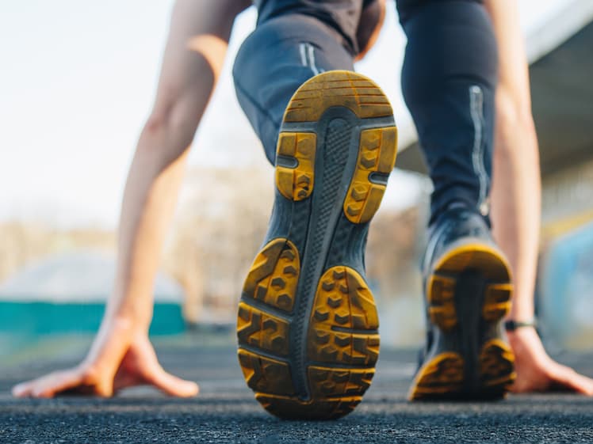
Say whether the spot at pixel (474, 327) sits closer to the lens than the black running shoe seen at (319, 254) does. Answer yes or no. No.
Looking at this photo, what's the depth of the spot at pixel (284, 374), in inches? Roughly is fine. 36 inches.
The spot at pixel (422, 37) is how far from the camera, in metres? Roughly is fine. 1.22 metres.
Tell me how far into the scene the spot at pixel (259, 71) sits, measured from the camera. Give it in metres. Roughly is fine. 1.01 metres.
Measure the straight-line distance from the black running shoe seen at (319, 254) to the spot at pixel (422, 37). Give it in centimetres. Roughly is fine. 39 centimetres.
